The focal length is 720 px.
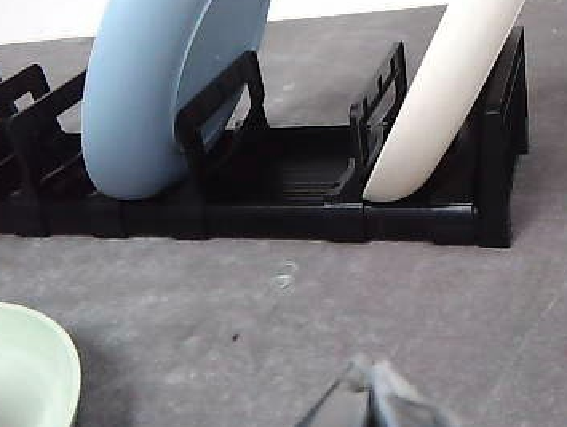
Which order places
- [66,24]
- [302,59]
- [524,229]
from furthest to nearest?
[66,24] > [302,59] > [524,229]

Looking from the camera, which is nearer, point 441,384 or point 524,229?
point 441,384

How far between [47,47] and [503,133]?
0.69m

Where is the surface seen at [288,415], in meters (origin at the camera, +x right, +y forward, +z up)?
(0.002, 0.299, -0.084)

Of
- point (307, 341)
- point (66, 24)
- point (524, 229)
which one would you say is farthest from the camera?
point (66, 24)

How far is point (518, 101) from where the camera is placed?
40.6cm

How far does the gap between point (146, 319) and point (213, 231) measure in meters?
0.07

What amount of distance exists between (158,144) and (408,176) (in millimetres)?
140

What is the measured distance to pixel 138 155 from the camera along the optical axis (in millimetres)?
398

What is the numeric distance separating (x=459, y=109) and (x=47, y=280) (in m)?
0.26

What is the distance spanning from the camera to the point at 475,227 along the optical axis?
0.37 metres

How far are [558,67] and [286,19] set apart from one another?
351 mm

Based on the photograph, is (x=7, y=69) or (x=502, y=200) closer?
(x=502, y=200)

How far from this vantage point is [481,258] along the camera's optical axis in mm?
359

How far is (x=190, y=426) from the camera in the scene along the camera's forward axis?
0.31 metres

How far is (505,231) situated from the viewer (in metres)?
0.36

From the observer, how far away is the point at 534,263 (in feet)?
1.13

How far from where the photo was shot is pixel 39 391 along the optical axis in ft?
1.11

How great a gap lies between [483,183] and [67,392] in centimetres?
21.4

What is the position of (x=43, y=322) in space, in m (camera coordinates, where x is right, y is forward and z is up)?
(-0.110, 0.351, -0.051)

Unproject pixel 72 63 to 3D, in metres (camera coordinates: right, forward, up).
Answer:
(-0.223, 0.814, 0.160)

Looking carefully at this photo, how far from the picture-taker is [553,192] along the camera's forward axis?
0.40 m

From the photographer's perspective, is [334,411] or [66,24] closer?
[334,411]
